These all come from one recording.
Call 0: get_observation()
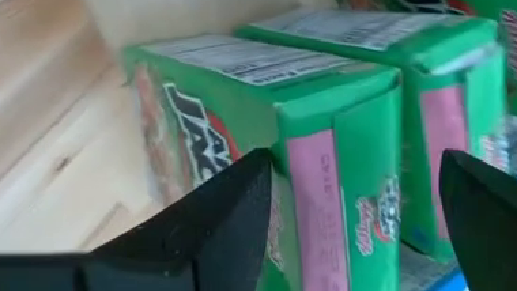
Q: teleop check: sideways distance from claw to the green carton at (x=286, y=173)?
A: 1.7 centimeters left.
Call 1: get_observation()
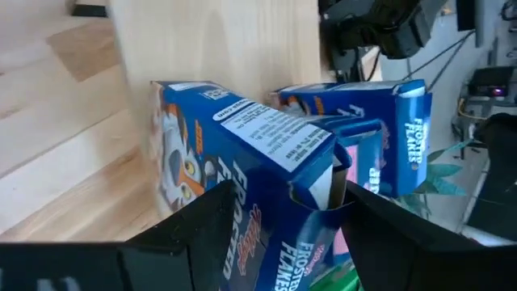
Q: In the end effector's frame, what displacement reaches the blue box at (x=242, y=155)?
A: 1.7 centimeters left, 1.9 centimeters up, 0.6 centimeters back.
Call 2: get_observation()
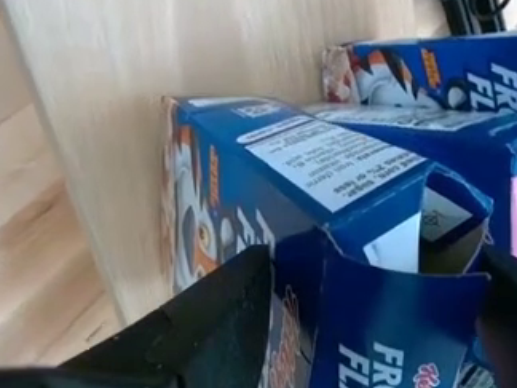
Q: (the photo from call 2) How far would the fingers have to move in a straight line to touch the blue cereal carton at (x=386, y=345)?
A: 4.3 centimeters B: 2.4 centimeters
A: B
